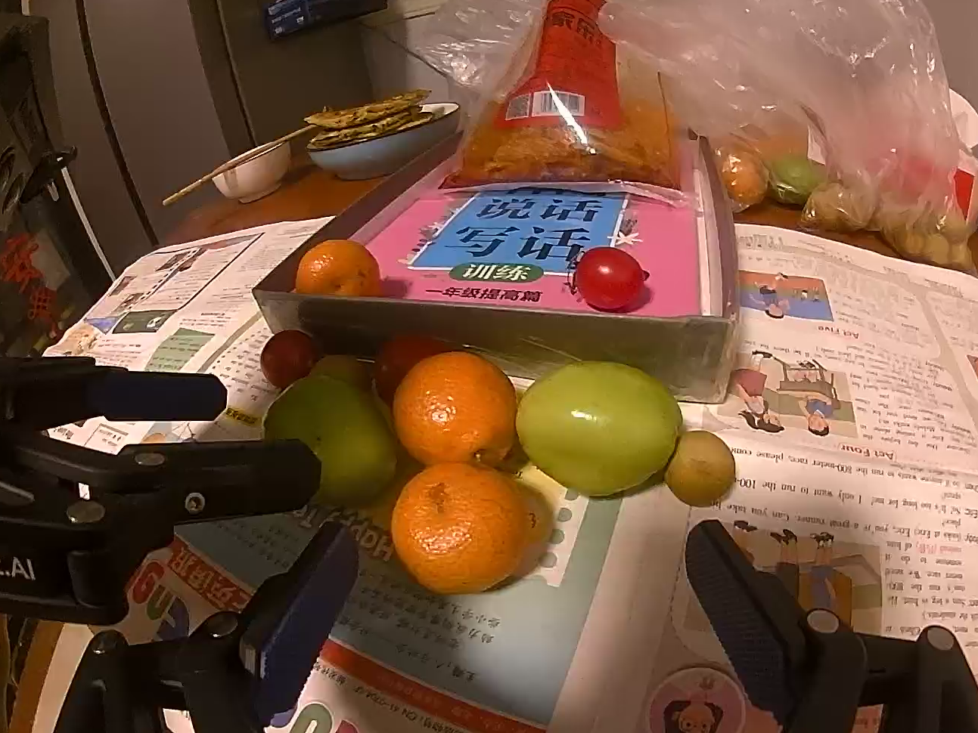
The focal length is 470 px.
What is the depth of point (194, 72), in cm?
58.8
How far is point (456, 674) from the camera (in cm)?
11.3
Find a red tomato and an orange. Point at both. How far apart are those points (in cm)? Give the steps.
Red tomato: at (610, 277), depth ≈ 18.8 cm
Orange: at (459, 523), depth ≈ 11.6 cm
Offset across the image ≈ 9.8 cm
Depth offset = 18.8 - 11.6 = 7.2 cm
Straight-line distance = √(offset across the image² + depth offset²) = √(9.8² + 7.2²) = 12.2 cm
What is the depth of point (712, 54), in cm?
23.8
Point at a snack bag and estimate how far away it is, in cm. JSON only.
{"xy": [576, 110], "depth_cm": 27.9}
